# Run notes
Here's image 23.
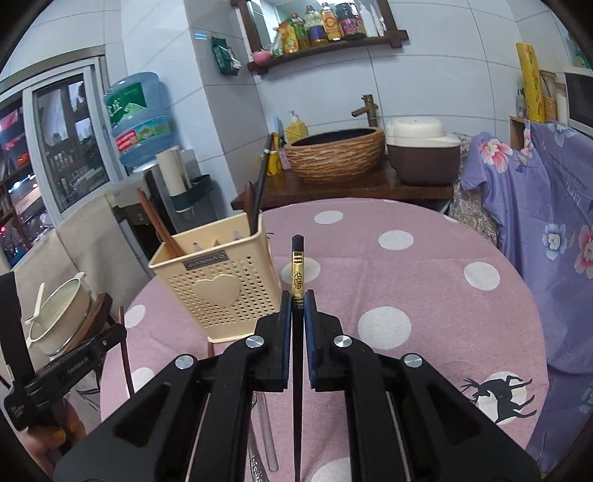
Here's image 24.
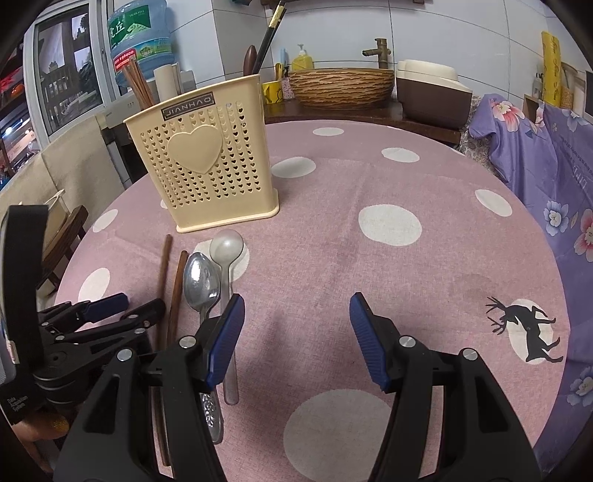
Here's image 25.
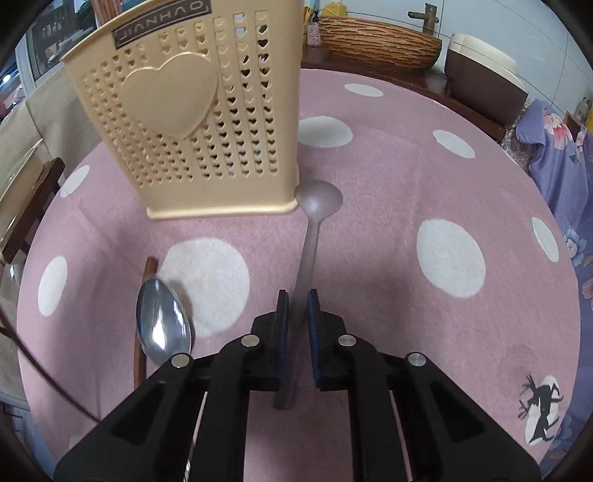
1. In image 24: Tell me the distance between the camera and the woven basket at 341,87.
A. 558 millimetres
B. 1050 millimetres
A
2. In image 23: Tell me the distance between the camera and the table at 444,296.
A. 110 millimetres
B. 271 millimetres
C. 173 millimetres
B
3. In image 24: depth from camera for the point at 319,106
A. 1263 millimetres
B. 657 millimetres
B
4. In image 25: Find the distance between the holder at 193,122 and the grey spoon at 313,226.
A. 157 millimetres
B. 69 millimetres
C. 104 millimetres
C
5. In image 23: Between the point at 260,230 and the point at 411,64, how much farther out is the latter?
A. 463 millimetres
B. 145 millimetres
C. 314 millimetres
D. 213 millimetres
A
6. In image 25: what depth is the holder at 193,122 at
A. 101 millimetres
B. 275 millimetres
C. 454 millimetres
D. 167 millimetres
A
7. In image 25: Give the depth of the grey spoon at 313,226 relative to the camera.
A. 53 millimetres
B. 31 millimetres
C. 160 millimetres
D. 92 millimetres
C
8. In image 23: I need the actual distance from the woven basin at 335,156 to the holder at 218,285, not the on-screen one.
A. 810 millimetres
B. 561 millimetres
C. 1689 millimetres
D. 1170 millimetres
B
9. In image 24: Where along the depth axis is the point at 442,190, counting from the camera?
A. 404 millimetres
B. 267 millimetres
B
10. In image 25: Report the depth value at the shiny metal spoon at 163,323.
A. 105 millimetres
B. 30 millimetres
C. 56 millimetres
A
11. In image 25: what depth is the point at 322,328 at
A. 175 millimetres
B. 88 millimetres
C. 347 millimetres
B
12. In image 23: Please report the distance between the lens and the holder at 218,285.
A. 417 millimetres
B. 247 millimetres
B
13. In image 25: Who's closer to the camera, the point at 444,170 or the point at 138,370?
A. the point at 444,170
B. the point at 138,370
B
